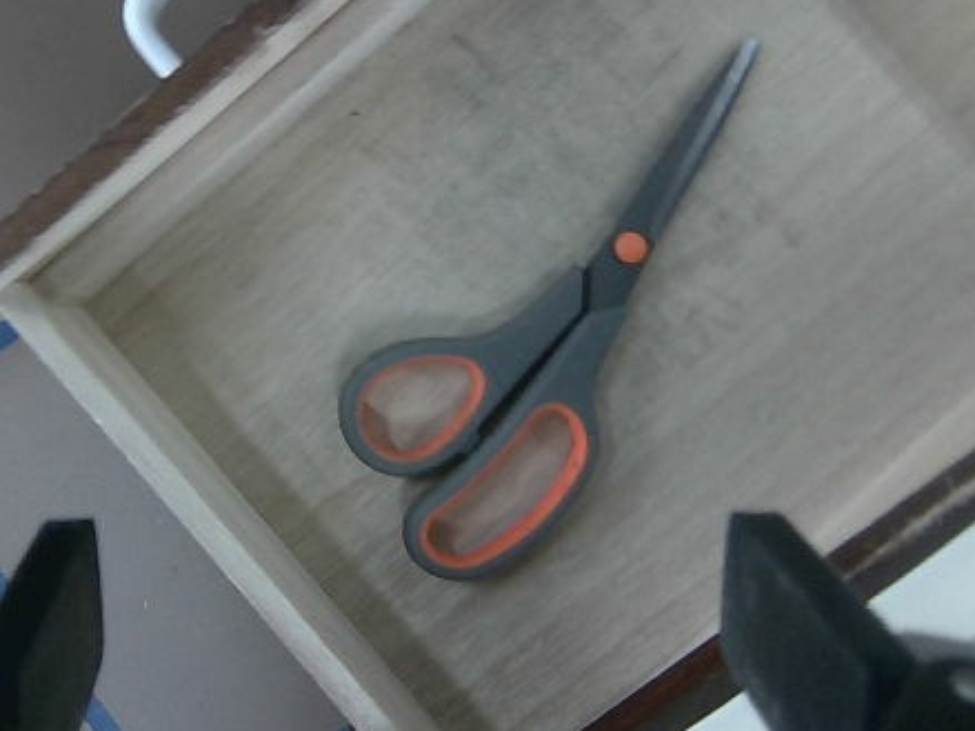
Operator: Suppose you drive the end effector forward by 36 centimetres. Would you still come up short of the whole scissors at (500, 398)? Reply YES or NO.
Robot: NO
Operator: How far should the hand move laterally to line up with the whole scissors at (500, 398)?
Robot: Roughly 36 millimetres to the right.
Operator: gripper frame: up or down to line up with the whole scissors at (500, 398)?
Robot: It's down in the gripper's frame.
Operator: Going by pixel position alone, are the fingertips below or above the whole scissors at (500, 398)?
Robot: The fingertips appear below the whole scissors at (500, 398) in the photo.
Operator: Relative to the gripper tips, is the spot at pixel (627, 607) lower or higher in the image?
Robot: In the image, the spot at pixel (627, 607) appears lower than the gripper tips.
